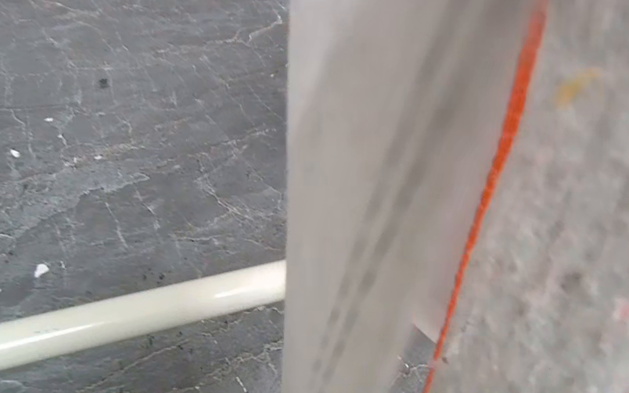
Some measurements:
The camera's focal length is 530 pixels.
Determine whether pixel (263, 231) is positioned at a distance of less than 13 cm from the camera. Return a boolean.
False

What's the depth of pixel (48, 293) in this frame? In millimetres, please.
Approx. 187 mm

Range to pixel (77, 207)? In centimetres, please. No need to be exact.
Approx. 22 cm

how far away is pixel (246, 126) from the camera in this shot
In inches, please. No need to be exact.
Approx. 11 in

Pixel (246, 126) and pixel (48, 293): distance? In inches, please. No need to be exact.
Approx. 5 in

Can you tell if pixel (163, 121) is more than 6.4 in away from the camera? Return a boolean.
True

